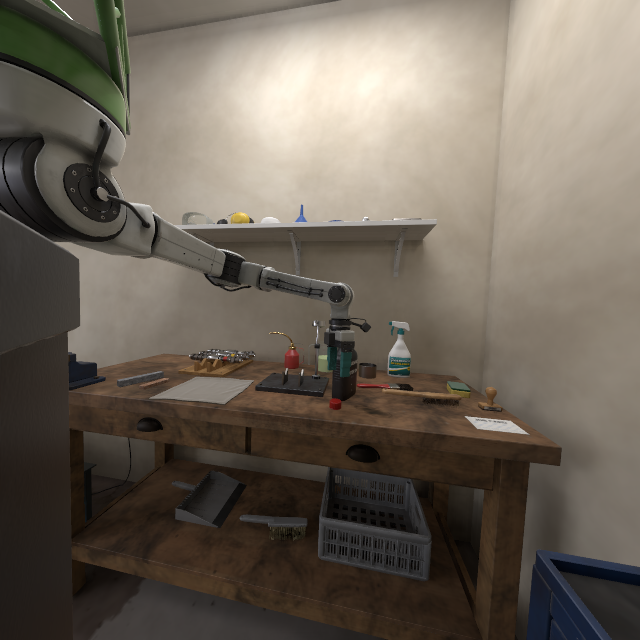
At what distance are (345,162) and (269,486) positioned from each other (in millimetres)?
1770

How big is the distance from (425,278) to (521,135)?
0.67 m

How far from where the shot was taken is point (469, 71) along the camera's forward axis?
1105mm

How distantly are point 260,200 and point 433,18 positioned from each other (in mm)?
1215

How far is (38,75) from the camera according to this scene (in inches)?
9.20

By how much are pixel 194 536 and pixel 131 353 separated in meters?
1.12

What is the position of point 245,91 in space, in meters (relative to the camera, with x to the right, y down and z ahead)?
(-0.420, -1.287, 1.284)

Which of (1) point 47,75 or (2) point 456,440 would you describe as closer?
(1) point 47,75

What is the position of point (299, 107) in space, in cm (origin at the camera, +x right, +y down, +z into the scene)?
(-11.2, -115.7, 124.1)

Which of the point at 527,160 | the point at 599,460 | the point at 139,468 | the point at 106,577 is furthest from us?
the point at 139,468

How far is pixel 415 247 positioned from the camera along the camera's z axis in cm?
117.9

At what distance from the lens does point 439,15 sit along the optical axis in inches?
43.90

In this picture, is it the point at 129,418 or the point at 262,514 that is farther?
the point at 262,514

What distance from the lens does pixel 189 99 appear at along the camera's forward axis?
1.34 meters

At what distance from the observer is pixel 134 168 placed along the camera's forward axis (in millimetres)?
1416

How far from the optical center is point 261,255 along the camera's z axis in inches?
51.62

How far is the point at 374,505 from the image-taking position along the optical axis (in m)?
1.10

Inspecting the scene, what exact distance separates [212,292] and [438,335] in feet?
4.25

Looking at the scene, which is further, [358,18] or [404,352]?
[358,18]

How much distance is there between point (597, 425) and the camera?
0.61m

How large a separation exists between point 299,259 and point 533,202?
1.02 metres

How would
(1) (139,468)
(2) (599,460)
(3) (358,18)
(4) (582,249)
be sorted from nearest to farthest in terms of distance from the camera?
(2) (599,460), (4) (582,249), (3) (358,18), (1) (139,468)

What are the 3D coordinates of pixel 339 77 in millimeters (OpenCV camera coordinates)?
(103, -1278, 1201)
